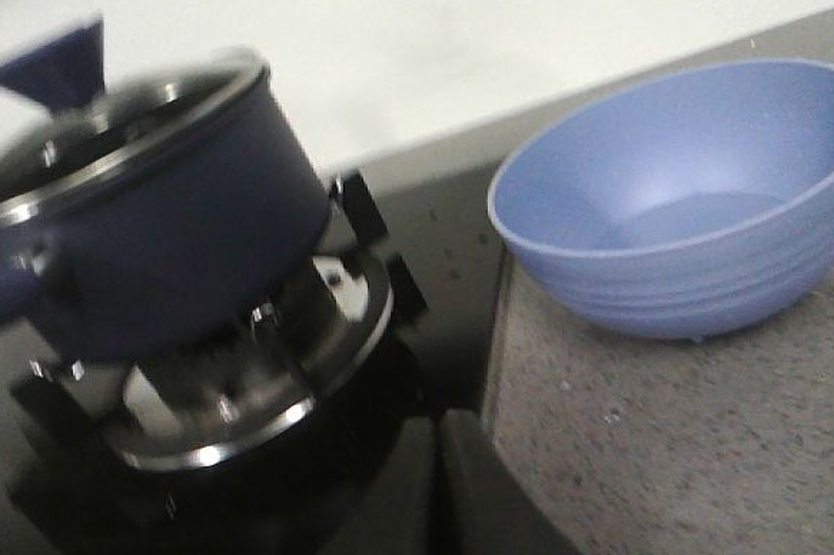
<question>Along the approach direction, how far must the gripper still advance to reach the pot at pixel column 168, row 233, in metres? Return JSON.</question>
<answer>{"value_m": 0.183}</answer>
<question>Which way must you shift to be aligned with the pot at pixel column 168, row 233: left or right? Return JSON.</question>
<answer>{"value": "left"}</answer>
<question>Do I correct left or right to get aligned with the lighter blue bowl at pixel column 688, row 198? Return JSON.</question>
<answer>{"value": "right"}</answer>
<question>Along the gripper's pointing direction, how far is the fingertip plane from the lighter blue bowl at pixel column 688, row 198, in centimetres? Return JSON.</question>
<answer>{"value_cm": 23.7}</answer>
